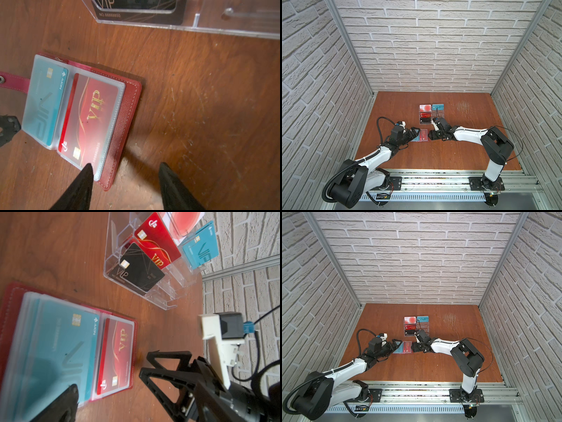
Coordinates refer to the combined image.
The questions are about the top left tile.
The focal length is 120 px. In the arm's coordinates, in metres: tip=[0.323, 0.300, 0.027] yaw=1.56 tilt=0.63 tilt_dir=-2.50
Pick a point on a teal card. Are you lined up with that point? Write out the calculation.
Teal card: at (45, 101)
Going straight down, the gripper lands at: (132, 159)
Gap right in the picture ≈ -0.103 m
Gap up in the picture ≈ 0.053 m
Picture right, in the arm's axes = (cos(yaw), sin(yaw)) = (cos(1.56), sin(1.56)) = (0.011, 1.000)
Picture up, in the arm's axes = (-sin(yaw), cos(yaw)) = (-1.000, 0.011)
Move = gap right × picture right + gap up × picture up = -0.103 × (0.011, 1.000) + 0.053 × (-1.000, 0.011) = (-0.054, -0.102) m
Target = tip + move = (0.323, 0.300) + (-0.054, -0.102) = (0.269, 0.198) m
Distance to move = √((-0.054)² + (-0.102)²) = 0.115 m
Lined up (within 0.02 m)? 0.115 ≥ 0.02, so no
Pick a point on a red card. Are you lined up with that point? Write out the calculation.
Red card: at (92, 116)
Going straight down, the gripper lands at: (132, 159)
Gap right in the picture ≈ -0.038 m
Gap up in the picture ≈ 0.039 m
Picture right, in the arm's axes = (cos(yaw), sin(yaw)) = (cos(1.56), sin(1.56)) = (0.011, 1.000)
Picture up, in the arm's axes = (-sin(yaw), cos(yaw)) = (-1.000, 0.011)
Move = gap right × picture right + gap up × picture up = -0.038 × (0.011, 1.000) + 0.039 × (-1.000, 0.011) = (-0.039, -0.038) m
Target = tip + move = (0.323, 0.300) + (-0.039, -0.038) = (0.284, 0.262) m
Distance to move = √((-0.039)² + (-0.038)²) = 0.054 m
Lined up (within 0.02 m)? 0.054 ≥ 0.02, so no
